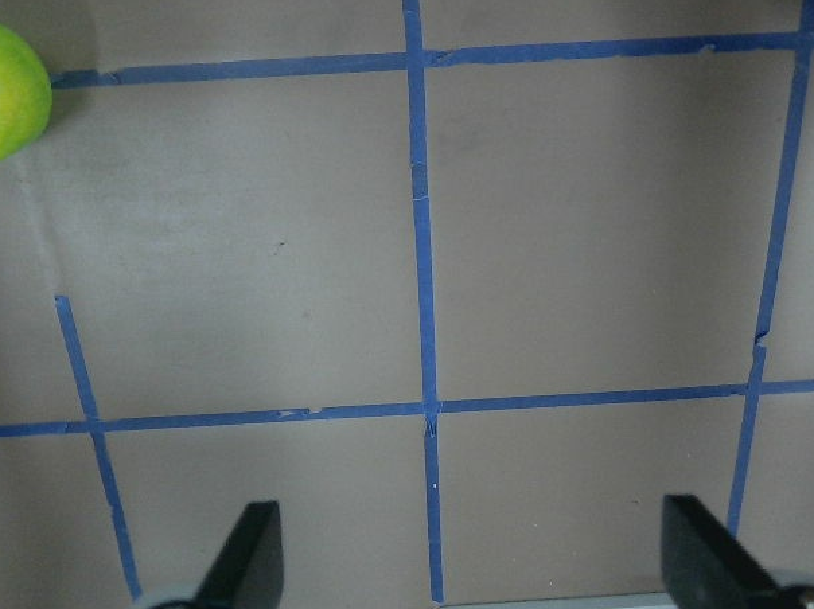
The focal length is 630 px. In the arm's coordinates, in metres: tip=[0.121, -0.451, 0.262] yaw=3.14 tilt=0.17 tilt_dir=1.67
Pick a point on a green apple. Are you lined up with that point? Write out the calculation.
Green apple: at (19, 82)
Going straight down, the gripper lands at: (431, 263)
Error right in the image ≈ -0.215 m
Error up in the image ≈ 0.119 m
Image right, in the arm's axes = (cos(yaw), sin(yaw)) = (cos(3.14), sin(3.14)) = (-1.000, 0.002)
Image up, in the arm's axes = (-sin(yaw), cos(yaw)) = (-0.002, -1.000)
Move = error right × image right + error up × image up = -0.215 × (-1.000, 0.002) + 0.119 × (-0.002, -1.000) = (0.215, -0.119) m
Target = tip + move = (0.121, -0.451) + (0.215, -0.119) = (0.336, -0.570) m
Length of the move = √(0.215² + (-0.119)²) = 0.246 m
Lined up (within 0.02 m)? 0.246 ≥ 0.02, so no
